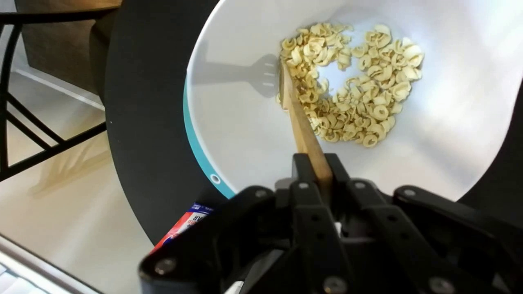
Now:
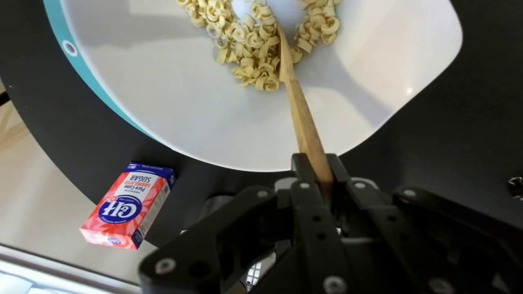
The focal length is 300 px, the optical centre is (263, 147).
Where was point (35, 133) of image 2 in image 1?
[117, 165]
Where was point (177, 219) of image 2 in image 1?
hidden
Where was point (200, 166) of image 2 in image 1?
hidden
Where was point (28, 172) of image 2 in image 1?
[93, 201]
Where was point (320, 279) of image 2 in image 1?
on the gripper
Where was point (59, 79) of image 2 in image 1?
[153, 120]
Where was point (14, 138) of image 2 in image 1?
[88, 169]
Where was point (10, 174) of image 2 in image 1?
[78, 201]
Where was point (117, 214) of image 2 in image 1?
hidden
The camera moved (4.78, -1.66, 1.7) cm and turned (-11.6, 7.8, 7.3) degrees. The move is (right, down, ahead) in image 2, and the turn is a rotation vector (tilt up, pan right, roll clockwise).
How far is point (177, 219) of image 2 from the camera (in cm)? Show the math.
Match in image 1: hidden, so can't triangulate
Depth ~ 75.1 cm
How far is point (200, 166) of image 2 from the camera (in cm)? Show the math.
Match in image 1: hidden, so can't triangulate
Depth ~ 60.1 cm
